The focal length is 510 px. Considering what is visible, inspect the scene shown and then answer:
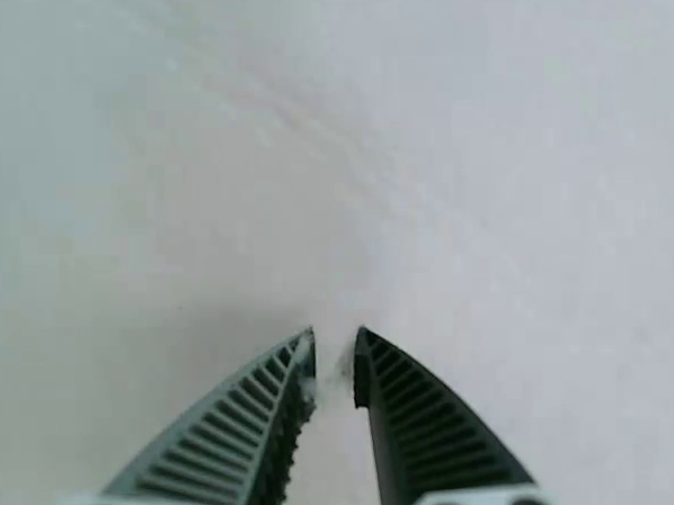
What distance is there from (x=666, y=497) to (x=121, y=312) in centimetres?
16.4

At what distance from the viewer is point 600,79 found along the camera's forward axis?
0.422 ft

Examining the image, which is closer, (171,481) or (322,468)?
(171,481)

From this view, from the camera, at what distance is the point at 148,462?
86mm

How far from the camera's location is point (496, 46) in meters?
0.13

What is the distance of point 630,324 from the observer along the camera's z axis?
137mm

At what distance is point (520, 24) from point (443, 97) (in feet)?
0.08

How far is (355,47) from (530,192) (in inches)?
2.33

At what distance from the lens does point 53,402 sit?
6.19 inches

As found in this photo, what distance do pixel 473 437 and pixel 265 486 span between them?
0.124ft

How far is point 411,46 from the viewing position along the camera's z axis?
0.13m

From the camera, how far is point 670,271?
0.13 meters

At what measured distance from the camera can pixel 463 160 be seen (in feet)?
0.44

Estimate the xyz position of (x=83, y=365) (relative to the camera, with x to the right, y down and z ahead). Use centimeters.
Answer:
(-7.6, 3.4, 15.4)

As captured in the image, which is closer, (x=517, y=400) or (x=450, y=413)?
(x=450, y=413)

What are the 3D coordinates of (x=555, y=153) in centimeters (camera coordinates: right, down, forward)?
(5.6, -2.5, 13.3)

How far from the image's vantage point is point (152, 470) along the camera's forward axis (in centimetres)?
8.5

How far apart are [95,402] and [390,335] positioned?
0.09m

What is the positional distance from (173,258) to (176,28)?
0.204 feet

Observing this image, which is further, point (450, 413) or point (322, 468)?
point (322, 468)

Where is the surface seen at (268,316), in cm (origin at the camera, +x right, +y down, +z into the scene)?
(-2.0, 1.8, 14.7)
